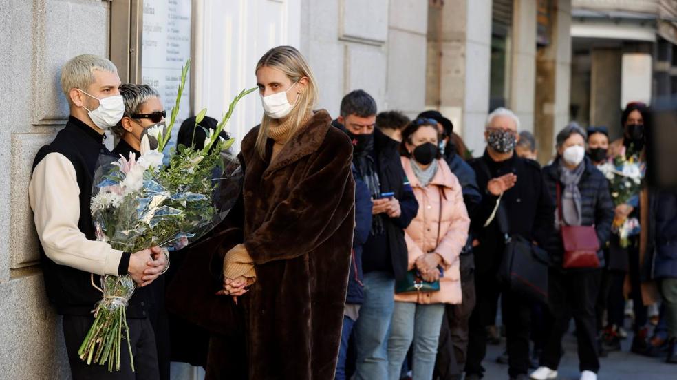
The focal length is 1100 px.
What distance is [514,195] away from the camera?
27.1 ft

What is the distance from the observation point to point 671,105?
2.58 metres

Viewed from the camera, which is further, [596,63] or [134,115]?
[596,63]

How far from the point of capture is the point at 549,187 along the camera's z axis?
28.8ft

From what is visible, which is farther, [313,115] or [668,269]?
[668,269]

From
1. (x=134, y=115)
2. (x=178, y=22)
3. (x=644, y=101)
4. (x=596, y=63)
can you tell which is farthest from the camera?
(x=596, y=63)

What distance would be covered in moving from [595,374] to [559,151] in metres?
1.82

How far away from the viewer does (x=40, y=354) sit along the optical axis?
4.86m

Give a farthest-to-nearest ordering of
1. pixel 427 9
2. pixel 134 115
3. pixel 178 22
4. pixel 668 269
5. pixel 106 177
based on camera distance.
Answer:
pixel 427 9 → pixel 668 269 → pixel 178 22 → pixel 134 115 → pixel 106 177

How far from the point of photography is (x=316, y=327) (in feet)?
15.7

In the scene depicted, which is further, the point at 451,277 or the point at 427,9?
the point at 427,9

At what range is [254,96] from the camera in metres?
7.59

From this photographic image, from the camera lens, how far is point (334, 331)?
4.82 m

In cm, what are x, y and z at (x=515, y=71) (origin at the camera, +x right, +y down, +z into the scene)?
(253, -169, 1564)

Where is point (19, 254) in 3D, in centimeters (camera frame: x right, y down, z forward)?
(-137, 28, 471)

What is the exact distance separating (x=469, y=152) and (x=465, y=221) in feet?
9.44

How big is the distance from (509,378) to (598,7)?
55.3ft

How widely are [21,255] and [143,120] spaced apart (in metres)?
0.96

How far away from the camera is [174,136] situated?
21.4 feet

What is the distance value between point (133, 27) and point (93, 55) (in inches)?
38.3

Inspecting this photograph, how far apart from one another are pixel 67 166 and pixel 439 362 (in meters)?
3.66

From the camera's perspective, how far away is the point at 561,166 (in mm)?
8906

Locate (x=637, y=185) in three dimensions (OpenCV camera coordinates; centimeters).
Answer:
(274, -4, 1005)
